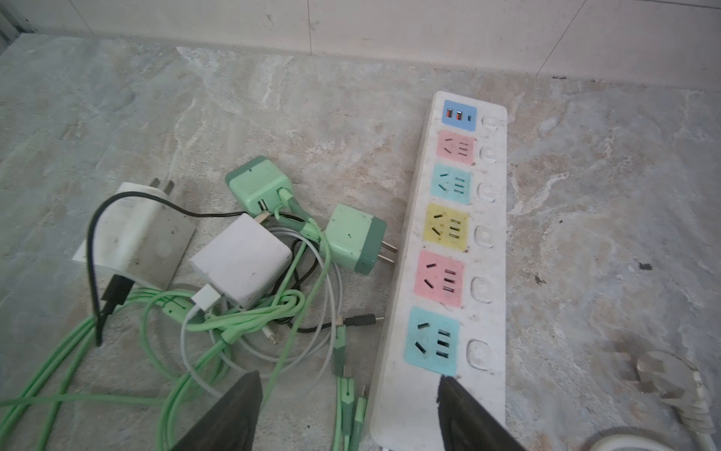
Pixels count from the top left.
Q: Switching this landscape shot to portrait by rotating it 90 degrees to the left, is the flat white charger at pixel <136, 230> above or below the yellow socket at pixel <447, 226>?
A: below
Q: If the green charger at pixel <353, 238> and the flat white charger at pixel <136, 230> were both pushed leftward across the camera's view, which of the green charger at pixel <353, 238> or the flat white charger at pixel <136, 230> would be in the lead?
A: the flat white charger
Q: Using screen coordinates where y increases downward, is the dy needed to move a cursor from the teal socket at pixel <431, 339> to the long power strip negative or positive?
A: negative
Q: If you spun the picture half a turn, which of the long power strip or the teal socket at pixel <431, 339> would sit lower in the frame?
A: the long power strip
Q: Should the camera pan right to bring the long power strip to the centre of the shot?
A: yes
